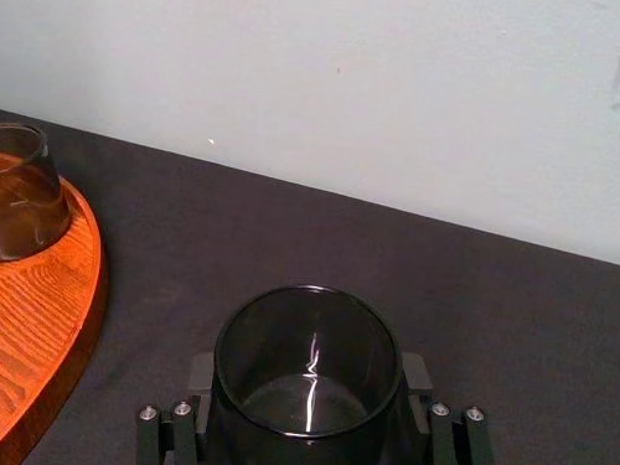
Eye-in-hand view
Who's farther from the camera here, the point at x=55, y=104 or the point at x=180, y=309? The point at x=55, y=104
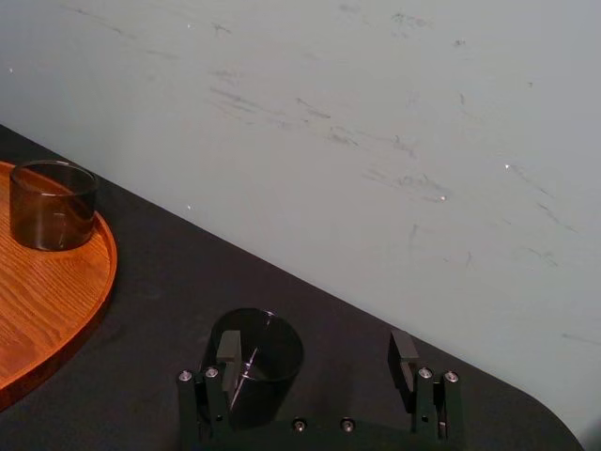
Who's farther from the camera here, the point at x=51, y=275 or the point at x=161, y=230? The point at x=161, y=230
